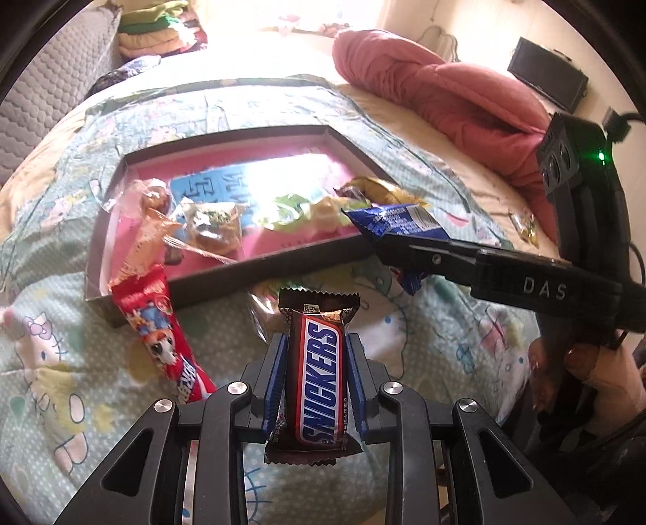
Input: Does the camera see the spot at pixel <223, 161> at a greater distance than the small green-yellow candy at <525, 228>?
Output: No
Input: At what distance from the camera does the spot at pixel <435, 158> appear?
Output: Roughly 396 millimeters
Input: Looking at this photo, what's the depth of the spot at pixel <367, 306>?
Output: Roughly 194 millimeters
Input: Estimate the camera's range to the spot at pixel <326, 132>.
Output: Roughly 334 millimeters
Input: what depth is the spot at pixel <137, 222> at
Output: Roughly 193 millimeters
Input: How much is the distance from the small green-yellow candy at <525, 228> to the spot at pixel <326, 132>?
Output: Roughly 393 millimeters
